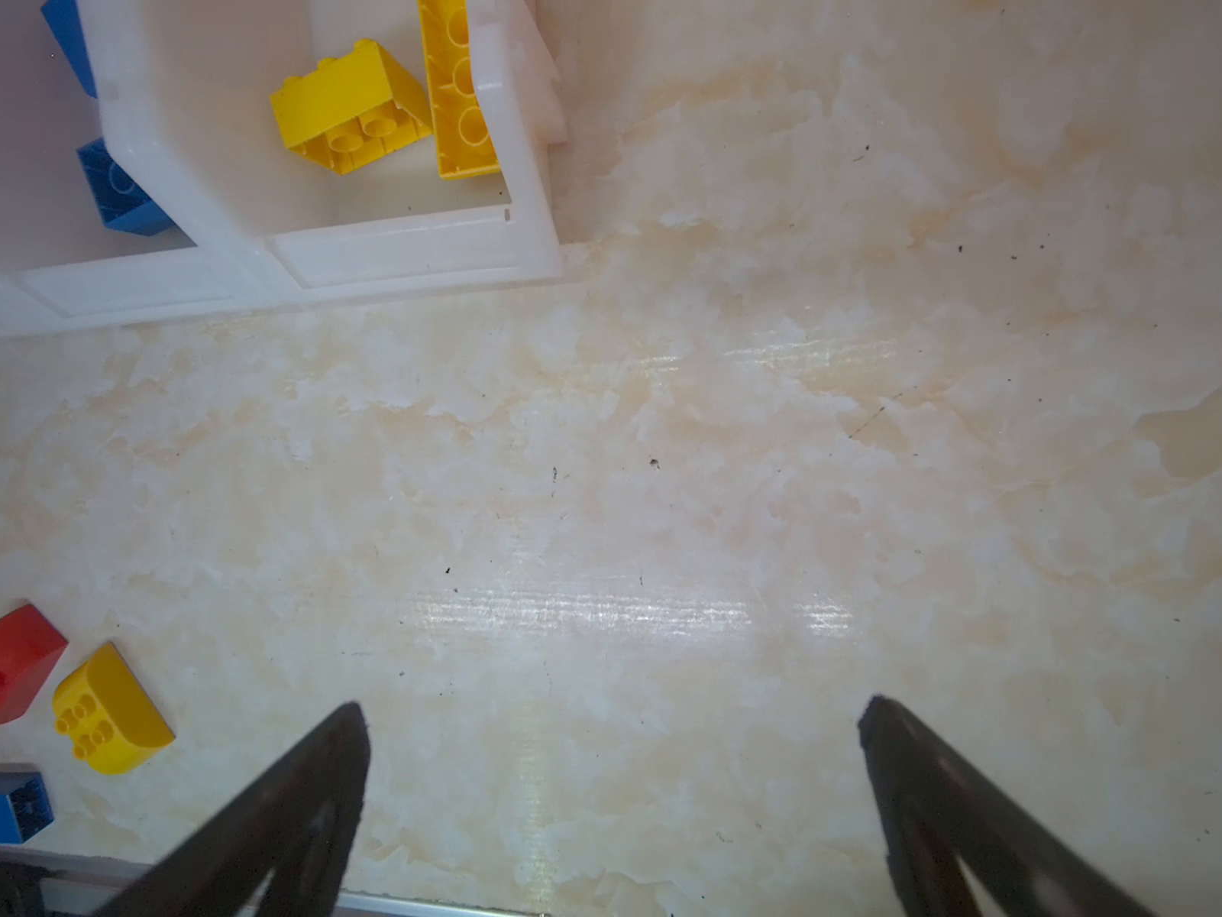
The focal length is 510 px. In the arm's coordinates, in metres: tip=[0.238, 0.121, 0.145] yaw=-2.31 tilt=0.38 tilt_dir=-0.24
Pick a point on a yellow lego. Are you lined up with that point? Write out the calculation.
Yellow lego: pixel (106, 714)
Spot straight below the gripper: (667, 517)
Gap right in the picture ≈ -0.297 m
Gap up in the picture ≈ -0.109 m
Picture right, in the arm's axes = (cos(yaw), sin(yaw)) = (cos(-2.31), sin(-2.31)) = (-0.674, -0.739)
Picture up, in the arm's axes = (-sin(yaw), cos(yaw)) = (0.739, -0.674)
Move = gap right * picture right + gap up * picture up = -0.297 * (-0.674, -0.739) + (-0.109) * (0.739, -0.674) = (0.120, 0.293) m
New position = tip + move = (0.238, 0.121) + (0.120, 0.293) = (0.358, 0.414) m
Length of the move = sqrt(0.120^2 + 0.293^2) = 0.317 m
Lined up (within 0.02 m)? 0.317 >= 0.02, so no
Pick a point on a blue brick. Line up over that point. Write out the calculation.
Blue brick: pixel (4, 804)
Spot straight below the gripper: (667, 517)
Gap right in the picture ≈ -0.385 m
Gap up in the picture ≈ -0.175 m
Picture right, in the arm's axes = (cos(yaw), sin(yaw)) = (cos(-2.31), sin(-2.31)) = (-0.674, -0.739)
Picture up, in the arm's axes = (-sin(yaw), cos(yaw)) = (0.739, -0.674)
Move = gap right * picture right + gap up * picture up = -0.385 * (-0.674, -0.739) + (-0.175) * (0.739, -0.674) = (0.130, 0.402) m
New position = tip + move = (0.238, 0.121) + (0.130, 0.402) = (0.368, 0.523) m
Length of the move = sqrt(0.130^2 + 0.402^2) = 0.422 m
Lined up before moving (within 0.02 m)? 0.422 >= 0.02, so no
